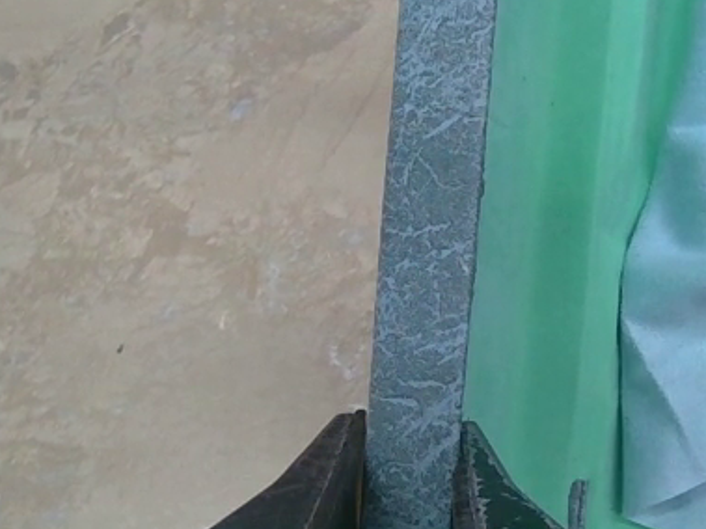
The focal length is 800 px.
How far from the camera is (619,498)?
162 mm

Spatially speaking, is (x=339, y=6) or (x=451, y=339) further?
(x=339, y=6)

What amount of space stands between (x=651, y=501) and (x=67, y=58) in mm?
425

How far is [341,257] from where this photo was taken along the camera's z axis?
1.309 feet

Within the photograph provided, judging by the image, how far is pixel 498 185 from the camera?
12.8 centimetres

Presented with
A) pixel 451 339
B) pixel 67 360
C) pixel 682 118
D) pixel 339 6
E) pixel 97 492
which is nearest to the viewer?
pixel 451 339

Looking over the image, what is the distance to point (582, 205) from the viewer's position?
0.155 meters

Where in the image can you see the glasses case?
(440, 127)

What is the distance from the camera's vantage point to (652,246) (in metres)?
0.154

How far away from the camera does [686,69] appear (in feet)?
0.511

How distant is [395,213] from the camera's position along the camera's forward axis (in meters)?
0.119

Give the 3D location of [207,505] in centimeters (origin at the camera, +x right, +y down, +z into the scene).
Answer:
(-6.4, 10.7, 36.0)

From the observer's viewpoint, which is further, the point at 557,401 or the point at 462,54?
the point at 557,401

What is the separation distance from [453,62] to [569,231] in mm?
54

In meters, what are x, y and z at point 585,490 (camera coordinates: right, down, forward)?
(0.048, 0.047, 0.160)

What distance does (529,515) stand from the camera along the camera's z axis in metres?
0.094

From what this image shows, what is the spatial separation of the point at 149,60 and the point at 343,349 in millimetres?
208

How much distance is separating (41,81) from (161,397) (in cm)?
20.5
